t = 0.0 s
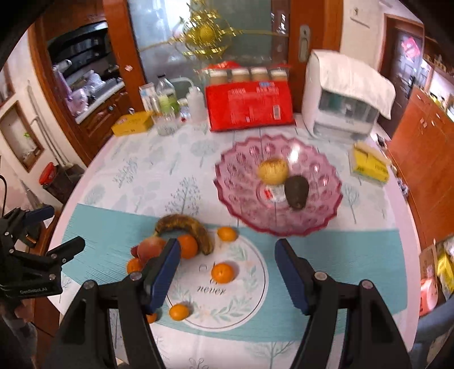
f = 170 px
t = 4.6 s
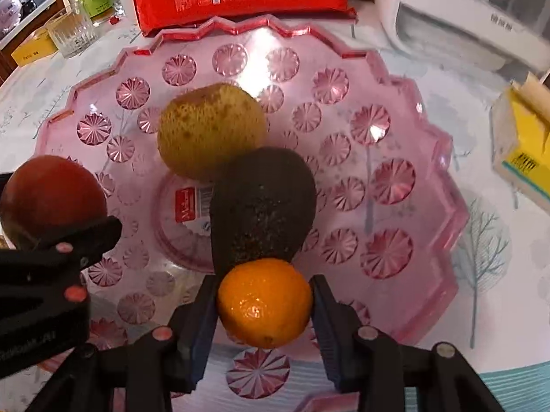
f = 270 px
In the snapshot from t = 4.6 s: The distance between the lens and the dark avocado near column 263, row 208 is 5 inches.
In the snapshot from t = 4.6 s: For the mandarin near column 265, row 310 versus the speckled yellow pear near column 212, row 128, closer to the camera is the mandarin.
